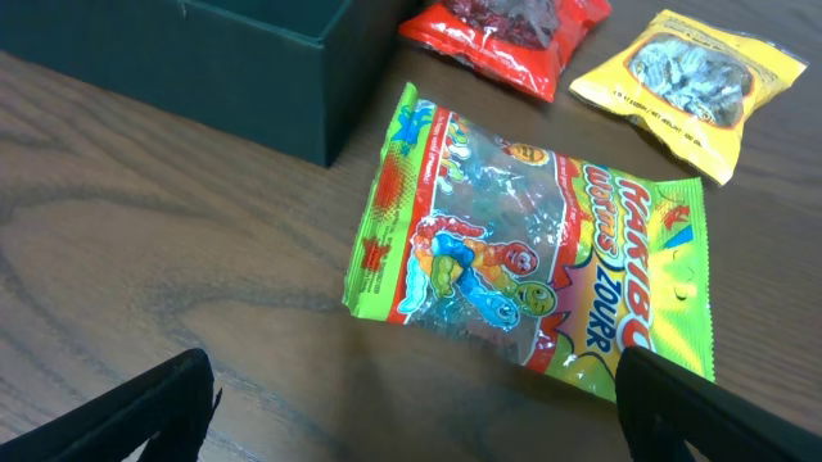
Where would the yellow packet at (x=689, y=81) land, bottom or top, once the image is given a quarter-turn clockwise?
bottom
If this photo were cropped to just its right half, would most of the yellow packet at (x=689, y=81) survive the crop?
yes
